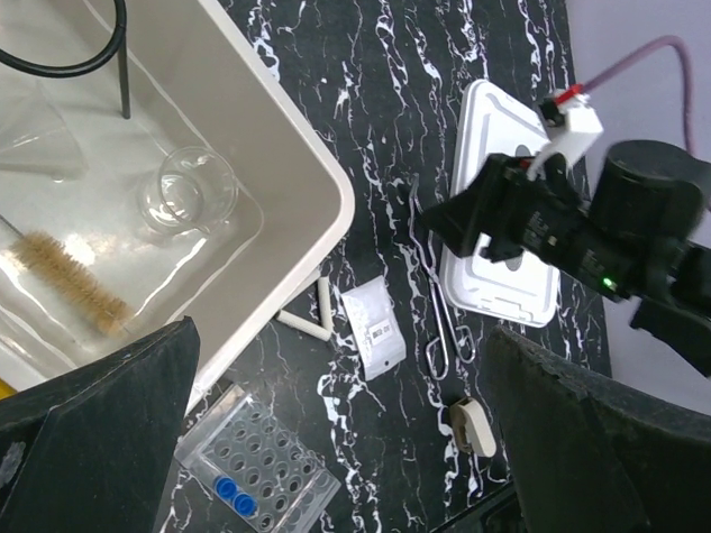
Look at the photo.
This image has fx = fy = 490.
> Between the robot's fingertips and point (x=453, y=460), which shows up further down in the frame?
point (x=453, y=460)
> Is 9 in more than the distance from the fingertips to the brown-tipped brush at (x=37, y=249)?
no
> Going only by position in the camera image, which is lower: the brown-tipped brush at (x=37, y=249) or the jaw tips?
the jaw tips
